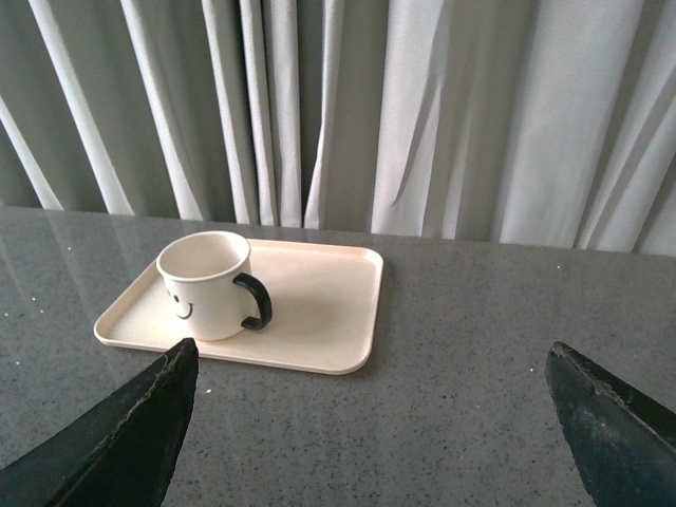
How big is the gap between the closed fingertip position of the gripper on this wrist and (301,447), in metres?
0.282

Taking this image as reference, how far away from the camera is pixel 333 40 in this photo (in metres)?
0.485

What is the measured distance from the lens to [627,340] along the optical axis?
0.442 m

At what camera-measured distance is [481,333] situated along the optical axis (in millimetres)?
457

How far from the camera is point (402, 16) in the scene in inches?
17.80

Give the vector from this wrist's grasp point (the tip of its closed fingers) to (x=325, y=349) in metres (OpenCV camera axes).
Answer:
(-0.021, 0.072, 0.338)

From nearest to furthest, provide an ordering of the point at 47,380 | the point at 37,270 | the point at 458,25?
the point at 47,380 < the point at 458,25 < the point at 37,270

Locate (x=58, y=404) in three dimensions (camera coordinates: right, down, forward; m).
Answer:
(-0.259, 0.135, 0.386)

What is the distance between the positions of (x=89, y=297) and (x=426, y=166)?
0.459 metres

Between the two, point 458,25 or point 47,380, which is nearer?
point 47,380

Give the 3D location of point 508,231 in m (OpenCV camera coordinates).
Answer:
(0.246, -0.038, 0.606)

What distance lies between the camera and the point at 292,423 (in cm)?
36.5

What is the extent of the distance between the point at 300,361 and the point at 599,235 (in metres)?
0.446

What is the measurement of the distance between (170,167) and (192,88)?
0.126m

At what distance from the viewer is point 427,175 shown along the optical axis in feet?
1.829

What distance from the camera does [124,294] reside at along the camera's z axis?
19.99 inches

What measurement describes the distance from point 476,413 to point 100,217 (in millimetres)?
669

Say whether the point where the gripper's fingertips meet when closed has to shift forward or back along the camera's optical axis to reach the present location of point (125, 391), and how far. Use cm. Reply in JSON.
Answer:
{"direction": "back", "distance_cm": 2.3}

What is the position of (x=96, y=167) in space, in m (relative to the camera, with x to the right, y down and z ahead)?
(-0.390, -0.147, 0.673)

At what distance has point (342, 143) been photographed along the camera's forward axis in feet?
1.930

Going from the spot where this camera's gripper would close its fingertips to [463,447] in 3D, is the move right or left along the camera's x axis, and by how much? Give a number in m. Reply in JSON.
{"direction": "right", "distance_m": 0.095}

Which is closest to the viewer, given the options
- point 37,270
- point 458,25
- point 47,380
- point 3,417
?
point 3,417

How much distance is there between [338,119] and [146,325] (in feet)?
1.157

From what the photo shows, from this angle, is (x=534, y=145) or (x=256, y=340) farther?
(x=534, y=145)

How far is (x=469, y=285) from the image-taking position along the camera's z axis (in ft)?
1.742

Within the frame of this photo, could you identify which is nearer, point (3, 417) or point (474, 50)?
point (3, 417)

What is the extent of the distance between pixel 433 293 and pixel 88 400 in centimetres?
38.5
